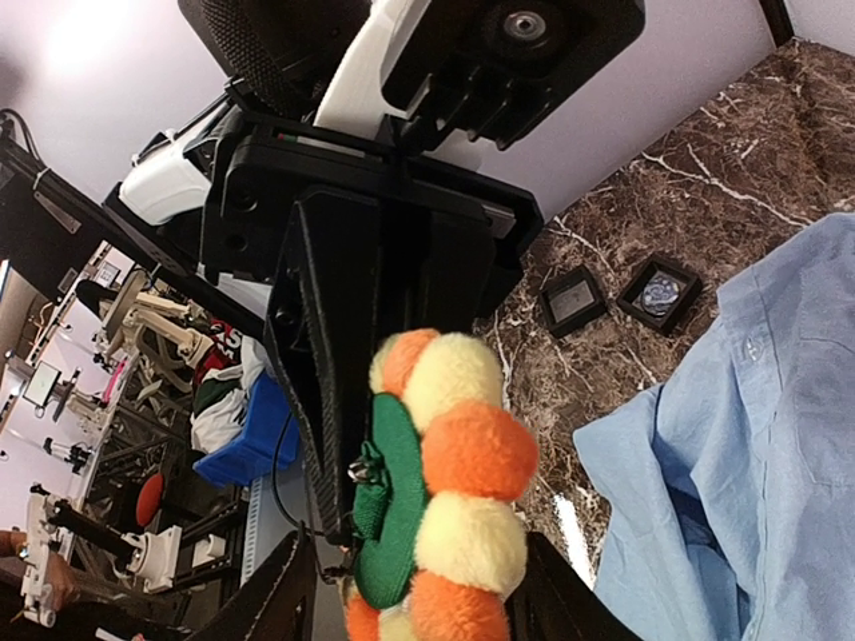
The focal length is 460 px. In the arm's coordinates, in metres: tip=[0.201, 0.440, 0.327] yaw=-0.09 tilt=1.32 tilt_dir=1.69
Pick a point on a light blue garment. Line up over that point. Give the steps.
Light blue garment: pixel (723, 468)
Spot straight below the gripper: (416, 553)
Gap right in the picture ~ 0.070 m
Gap up in the picture ~ 0.073 m
Picture right, in the arm's axes = (cos(yaw), sin(yaw)) = (cos(-0.09), sin(-0.09)) = (0.996, -0.090)
Picture up, in the arm's axes = (-sin(yaw), cos(yaw)) = (0.090, 0.996)
Move = gap right * picture right + gap up * picture up = 0.070 * (0.996, -0.090) + 0.073 * (0.090, 0.996) = (0.076, 0.066) m
Goal = tip + move = (0.201, 0.440) + (0.076, 0.066) = (0.277, 0.506) m
Length of the move = sqrt(0.076**2 + 0.066**2) = 0.101 m
Already lined up (within 0.02 m)? 0.101 >= 0.02, so no
